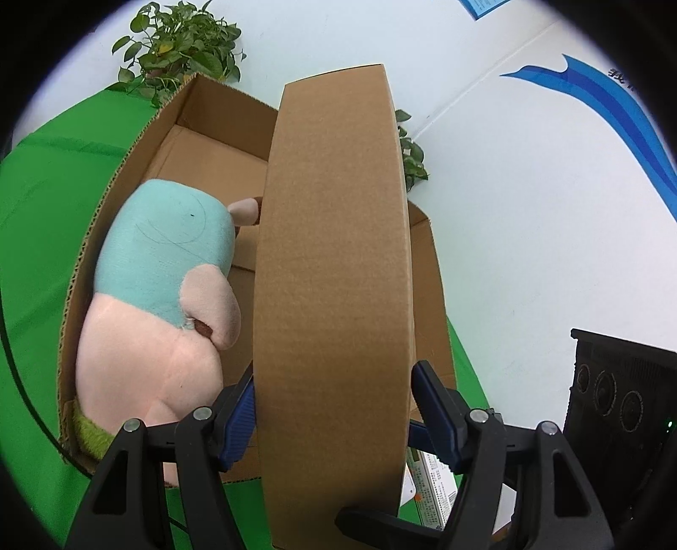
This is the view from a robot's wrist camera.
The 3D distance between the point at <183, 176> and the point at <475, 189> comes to 100.3 centimetres.
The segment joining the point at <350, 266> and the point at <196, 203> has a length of 10.2 centimetres.
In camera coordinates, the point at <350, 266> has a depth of 9.4 centimetres.
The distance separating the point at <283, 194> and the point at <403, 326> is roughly 7.3 centimetres.
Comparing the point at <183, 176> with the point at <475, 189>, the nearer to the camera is the point at <183, 176>.
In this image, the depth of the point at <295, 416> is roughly 9.1 centimetres.
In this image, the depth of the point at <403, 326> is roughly 8.8 centimetres.
